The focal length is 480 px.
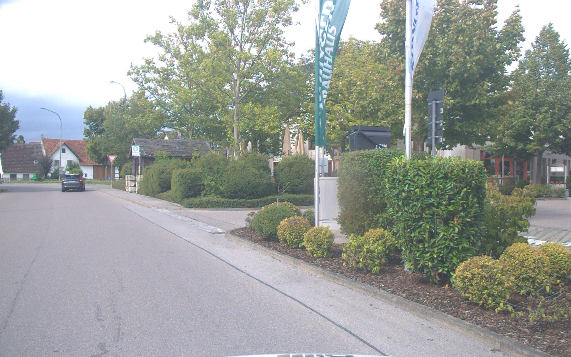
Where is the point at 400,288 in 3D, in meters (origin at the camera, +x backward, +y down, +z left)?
(-5.89, 1.32, -1.35)

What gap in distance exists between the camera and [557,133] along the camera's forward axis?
91.9 ft

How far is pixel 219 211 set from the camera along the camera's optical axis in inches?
786

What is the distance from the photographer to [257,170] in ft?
70.4

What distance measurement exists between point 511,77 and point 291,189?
34.1ft

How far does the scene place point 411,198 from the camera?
583 centimetres

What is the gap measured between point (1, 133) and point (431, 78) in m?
41.5

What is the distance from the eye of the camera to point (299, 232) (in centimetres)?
917

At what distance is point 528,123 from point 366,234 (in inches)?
870

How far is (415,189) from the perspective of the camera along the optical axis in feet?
19.1

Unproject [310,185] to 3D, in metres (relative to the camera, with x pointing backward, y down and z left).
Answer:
(-21.81, 0.42, -0.90)

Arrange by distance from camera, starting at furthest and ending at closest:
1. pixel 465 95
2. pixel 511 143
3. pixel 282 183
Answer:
pixel 511 143, pixel 282 183, pixel 465 95

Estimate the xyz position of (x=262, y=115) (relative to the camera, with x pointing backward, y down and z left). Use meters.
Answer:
(-28.93, -3.45, 1.68)

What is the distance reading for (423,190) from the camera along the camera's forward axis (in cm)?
574

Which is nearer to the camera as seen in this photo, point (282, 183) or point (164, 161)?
point (282, 183)

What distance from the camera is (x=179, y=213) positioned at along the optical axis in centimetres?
1956

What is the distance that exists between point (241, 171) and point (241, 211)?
1.82 meters

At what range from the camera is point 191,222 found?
1615cm

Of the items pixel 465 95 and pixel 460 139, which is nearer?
pixel 465 95

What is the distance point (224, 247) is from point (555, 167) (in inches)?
1410

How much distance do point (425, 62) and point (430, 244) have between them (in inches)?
337

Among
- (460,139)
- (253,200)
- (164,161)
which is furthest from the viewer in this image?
(164,161)

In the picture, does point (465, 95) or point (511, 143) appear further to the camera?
point (511, 143)
